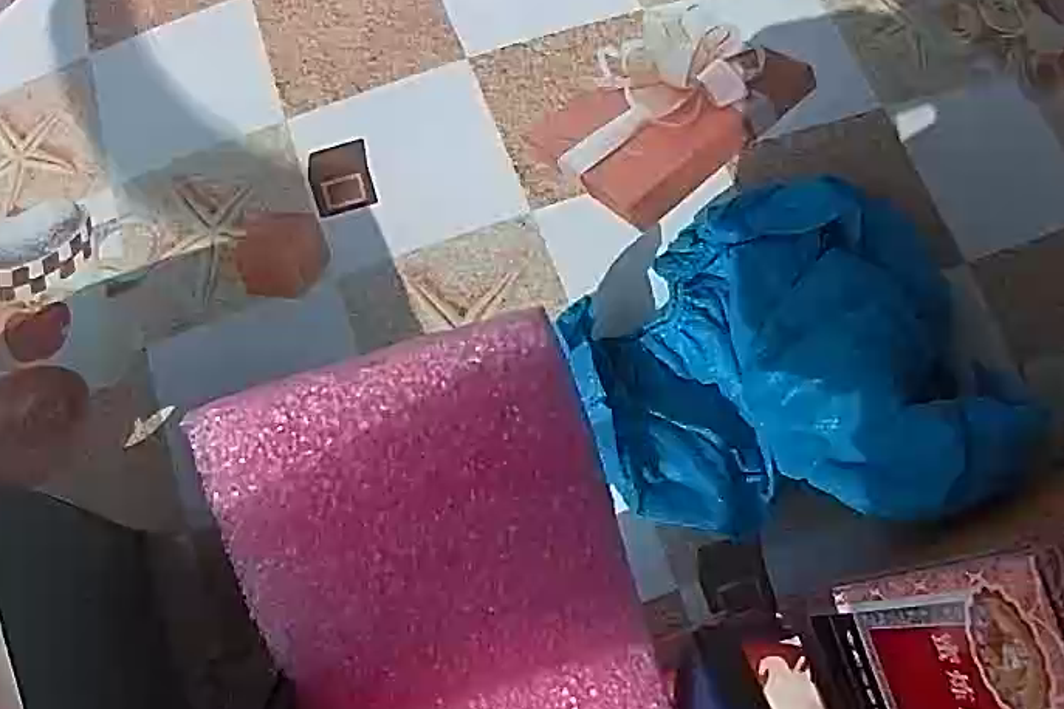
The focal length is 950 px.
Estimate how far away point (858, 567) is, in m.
0.26
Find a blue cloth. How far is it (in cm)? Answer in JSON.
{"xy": [790, 352], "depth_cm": 23.8}
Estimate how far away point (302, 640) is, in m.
0.10
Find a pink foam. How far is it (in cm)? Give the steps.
Position in the image: (411, 505)
Endpoints: (293, 677), (627, 572)
Size in pixels = √((627 - 293)² + (677 - 572)²) = 350 px
True size ≈ 4.0 cm
Distance = focal length · true size / size in pixels = 950 · 4.0 / 350 = 10.9 cm
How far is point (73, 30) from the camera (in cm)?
32.6
